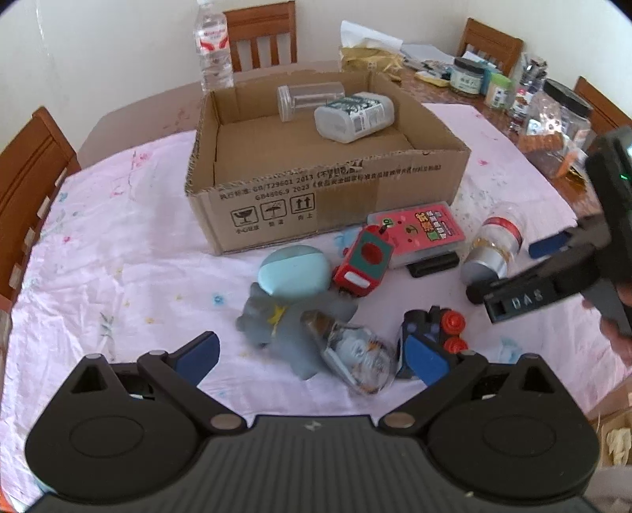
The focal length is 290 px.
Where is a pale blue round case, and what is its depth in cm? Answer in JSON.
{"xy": [294, 268], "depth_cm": 22.8}
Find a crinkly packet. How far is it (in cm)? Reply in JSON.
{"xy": [355, 354], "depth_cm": 17.0}
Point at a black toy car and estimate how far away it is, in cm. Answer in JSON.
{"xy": [434, 324], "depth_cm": 19.2}
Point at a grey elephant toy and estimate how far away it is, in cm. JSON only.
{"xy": [276, 324], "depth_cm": 18.7}
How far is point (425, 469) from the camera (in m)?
0.043
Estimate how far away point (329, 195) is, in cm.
23.5
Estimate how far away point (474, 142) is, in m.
0.378
